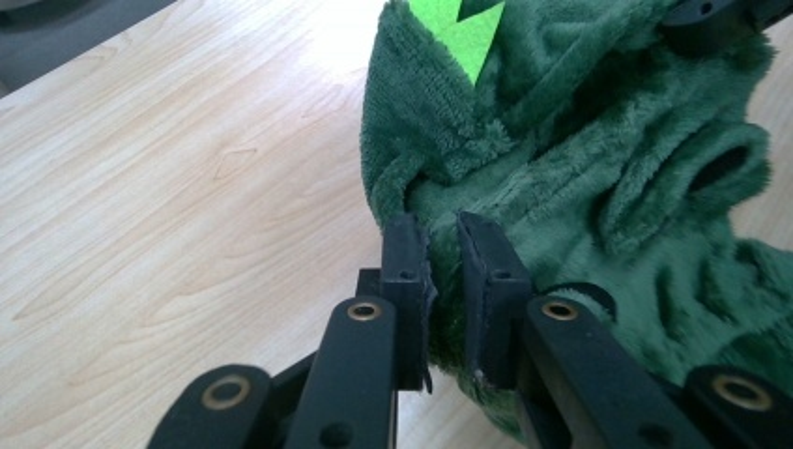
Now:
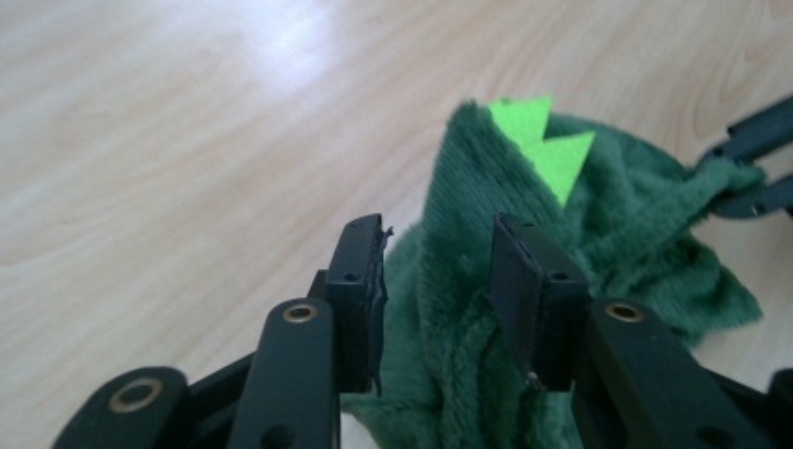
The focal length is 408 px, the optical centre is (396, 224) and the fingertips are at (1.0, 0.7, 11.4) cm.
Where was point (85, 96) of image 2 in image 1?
[232, 132]
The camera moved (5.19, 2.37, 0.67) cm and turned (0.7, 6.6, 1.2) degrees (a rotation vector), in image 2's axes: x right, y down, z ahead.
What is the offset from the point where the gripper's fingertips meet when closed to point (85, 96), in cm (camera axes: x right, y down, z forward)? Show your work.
In image 1: (232, 132)
Lens distortion: small
With the camera's turn undone = (232, 132) rotated by (-0.7, -6.6, -1.2) degrees = (173, 136)
Shift in x = 173 - 85 = 88 px
Pixels from centre = 173 - 396 = -223 px
Depth = (focal length * move right - pixels from centre * move ahead) / shift = (408 * 5.19 - (-223) * 0.67) / 88 = (2117.52 - (-149.41)) / 88 = 2266.93 / 88 = 25.8 cm
Right of the camera: about -20.0 cm
Down from the camera: about -8.2 cm
From the fingertips = (right, down, depth) - fingertips = (-20.0, -8.2, 25.8) - (1.0, 0.7, 11.4) = (-21.0, -8.9, 14.4) cm
Is that point where the fingertips would close? no
